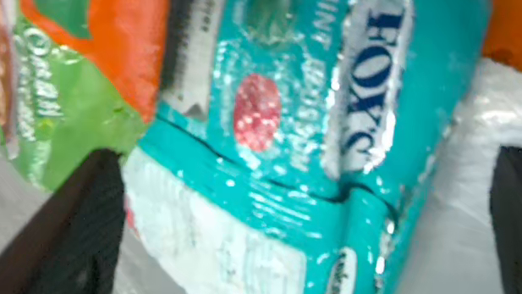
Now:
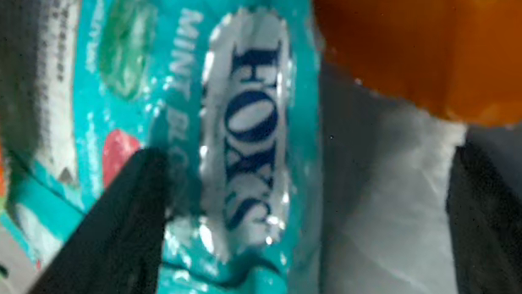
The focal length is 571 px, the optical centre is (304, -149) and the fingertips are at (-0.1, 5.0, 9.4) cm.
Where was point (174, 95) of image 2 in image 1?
[314, 46]
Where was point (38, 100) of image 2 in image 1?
[177, 46]
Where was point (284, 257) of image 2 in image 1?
[380, 181]
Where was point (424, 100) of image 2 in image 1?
[514, 59]
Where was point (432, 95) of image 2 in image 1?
out of view
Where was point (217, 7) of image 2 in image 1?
out of view
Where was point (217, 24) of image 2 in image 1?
out of view
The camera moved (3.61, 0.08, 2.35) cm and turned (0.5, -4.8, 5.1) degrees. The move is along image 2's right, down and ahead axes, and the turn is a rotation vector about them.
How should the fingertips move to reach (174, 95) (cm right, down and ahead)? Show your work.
In image 1: (314, 46)
Lens distortion: small
Without the rotation = (314, 46) rotated by (-0.5, 4.8, -5.1) degrees = (380, 49)
Shift in x = 380 - 174 = 206 px
Pixels from centre = 380 - 304 = 76 px
Depth = (focal length · move right - pixels from centre · move ahead) / shift = (571 · 3.61 - 76 · 2.35) / 206 = (2061.31 - 178.6) / 206 = 1882.71 / 206 = 9.1 cm
Right of the camera ≈ -2.1 cm
Down from the camera ≈ 3.6 cm
From the fingertips = (right, down, depth) - fingertips = (-2.1, 3.6, 9.1) - (-0.1, 5.0, 9.4) = (-2.0, -1.4, -0.3) cm
Between the fingers? maybe
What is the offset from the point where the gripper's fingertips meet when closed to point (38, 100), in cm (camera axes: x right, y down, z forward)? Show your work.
In image 1: (177, 46)
Lens distortion: small
Without the rotation = (177, 46) rotated by (-0.5, 4.8, -5.1) degrees = (244, 57)
Shift in x = 244 - 38 = 206 px
Pixels from centre = 244 - 304 = -60 px
Depth = (focal length · move right - pixels from centre · move ahead) / shift = (571 · 3.61 - (-60) · 2.35) / 206 = (2061.31 - (-141)) / 206 = 2202.31 / 206 = 10.7 cm
Right of the camera ≈ -5.0 cm
Down from the camera ≈ 4.4 cm
From the fingertips = (right, down, depth) - fingertips = (-5.0, 4.4, 10.7) - (-0.1, 5.0, 9.4) = (-4.9, -0.6, 1.3) cm
Between the fingers? maybe
